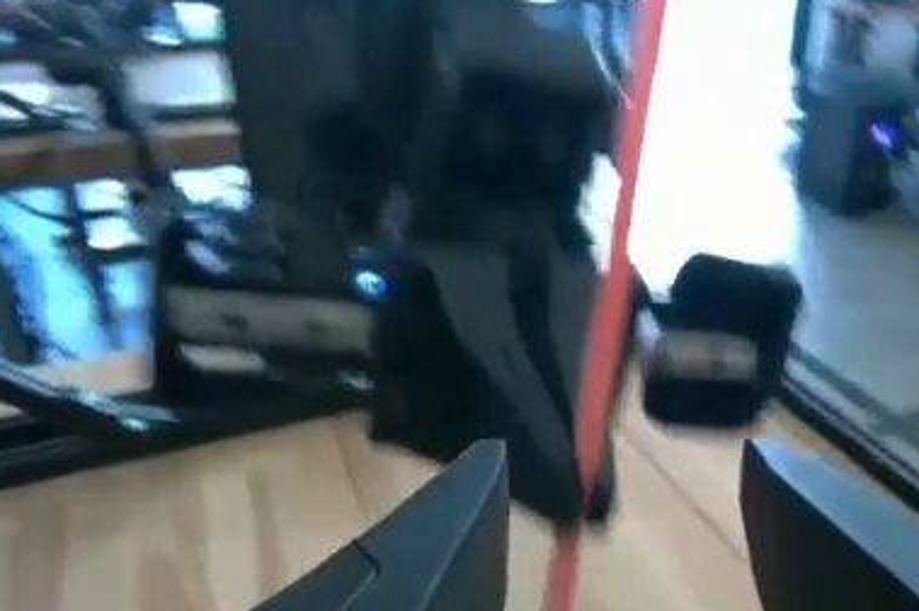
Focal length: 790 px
Q: how much to nudge the hand left or right for the red utensil located at (597,401)
[centimetres] Number only. Positive means right.
A: -0.4
Q: Project the fingertip-to-red utensil located at (597,401) vector onto the approach axis: how long is it? [centimetres] Number only.
A: 5.7
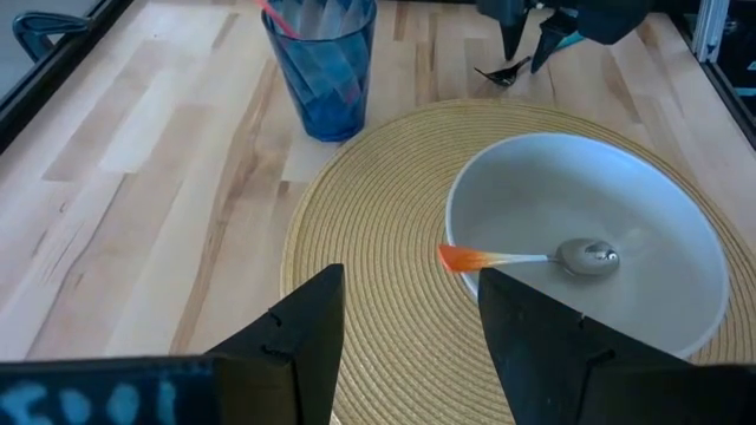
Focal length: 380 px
Q: how much to nudge the hand left or right for the blue cup located at (321,65)
[centimetres] Number only. Use signs: + is right.
A: -5.7
Q: Project the fingertip-to-bowl located at (662,202) vector onto the approach axis: how long is it? [centimetres] Number only.
A: 15.9
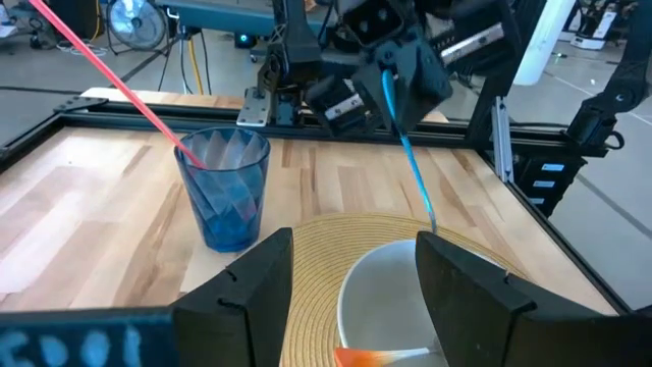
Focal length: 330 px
Q: how much to nudge the hand left or right for the cup located at (226,194)
[centimetres] Number only. Count right as positive.
A: -10.6
Q: Project the fingertip-to-cup located at (226,194) vector onto the approach axis: how long is it? [centimetres] Number only.
A: 18.9
